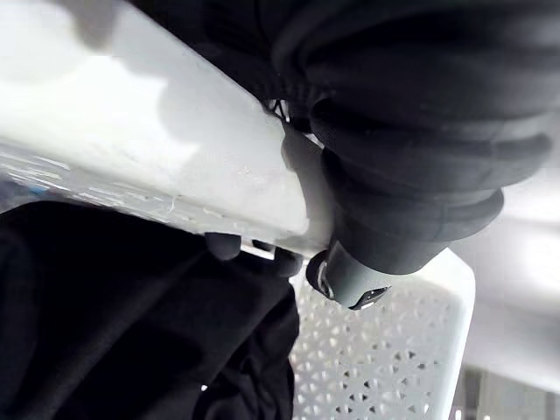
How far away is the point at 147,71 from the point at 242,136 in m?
0.03

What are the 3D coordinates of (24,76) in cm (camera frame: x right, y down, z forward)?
(-5.2, -2.8, 5.1)

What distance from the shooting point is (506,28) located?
36 mm

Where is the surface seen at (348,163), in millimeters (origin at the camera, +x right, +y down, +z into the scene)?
(15, -14, 64)

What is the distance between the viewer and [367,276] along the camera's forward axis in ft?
0.26

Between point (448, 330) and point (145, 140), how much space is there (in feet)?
0.68

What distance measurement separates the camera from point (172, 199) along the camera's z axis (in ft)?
0.25

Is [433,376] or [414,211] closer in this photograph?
[414,211]

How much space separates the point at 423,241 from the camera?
0.227ft

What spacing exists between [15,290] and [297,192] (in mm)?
118

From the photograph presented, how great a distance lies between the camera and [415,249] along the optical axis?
2.82 inches

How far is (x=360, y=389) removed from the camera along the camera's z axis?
0.636 ft

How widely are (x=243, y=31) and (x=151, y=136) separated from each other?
0.114ft

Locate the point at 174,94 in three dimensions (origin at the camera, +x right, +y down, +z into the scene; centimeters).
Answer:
(-2.7, -3.0, 6.4)

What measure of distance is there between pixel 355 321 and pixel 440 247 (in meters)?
0.15

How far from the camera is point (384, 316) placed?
20.0cm

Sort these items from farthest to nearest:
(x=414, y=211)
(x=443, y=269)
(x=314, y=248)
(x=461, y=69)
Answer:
(x=443, y=269) > (x=314, y=248) > (x=414, y=211) > (x=461, y=69)

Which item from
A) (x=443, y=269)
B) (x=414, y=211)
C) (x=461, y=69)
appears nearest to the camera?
(x=461, y=69)

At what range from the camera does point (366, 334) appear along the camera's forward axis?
0.666 ft

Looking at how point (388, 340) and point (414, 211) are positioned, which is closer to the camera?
point (414, 211)

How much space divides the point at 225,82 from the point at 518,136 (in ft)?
0.22

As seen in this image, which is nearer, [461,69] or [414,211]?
[461,69]

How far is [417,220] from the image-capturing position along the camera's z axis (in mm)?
64
